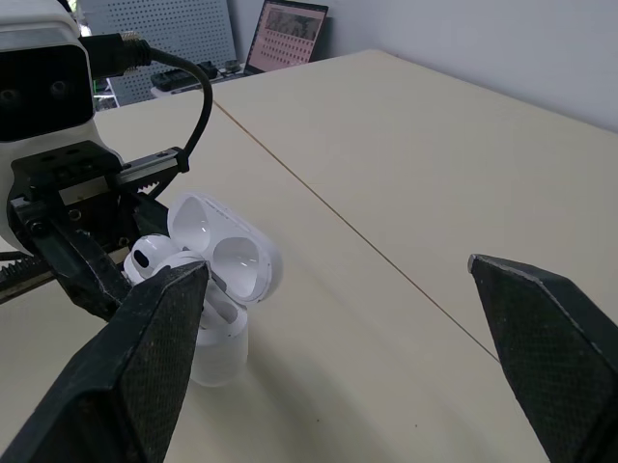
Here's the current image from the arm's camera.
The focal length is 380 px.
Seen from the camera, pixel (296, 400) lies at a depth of 23 centimetres.
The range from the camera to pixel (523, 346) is 8 centimetres.
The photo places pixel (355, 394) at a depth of 23 centimetres.
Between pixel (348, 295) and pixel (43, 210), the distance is 21 centimetres.
